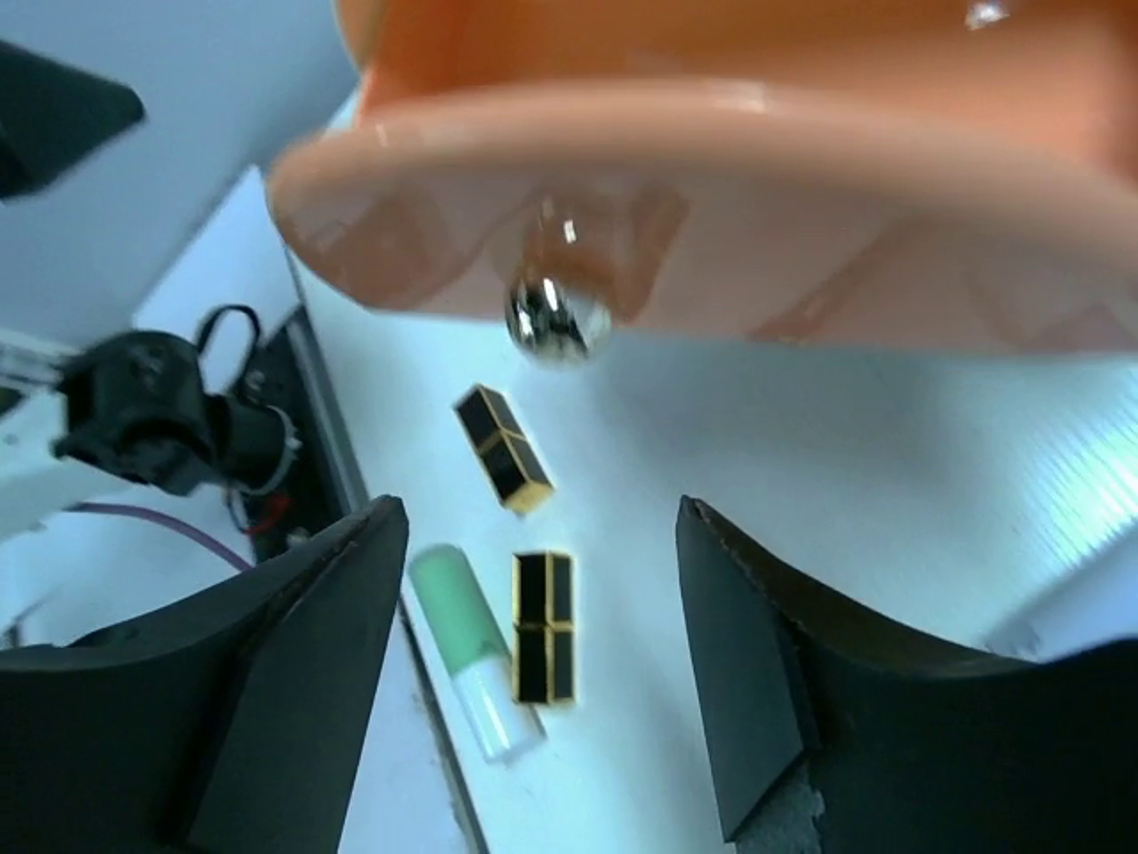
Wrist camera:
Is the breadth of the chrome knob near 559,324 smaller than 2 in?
Yes

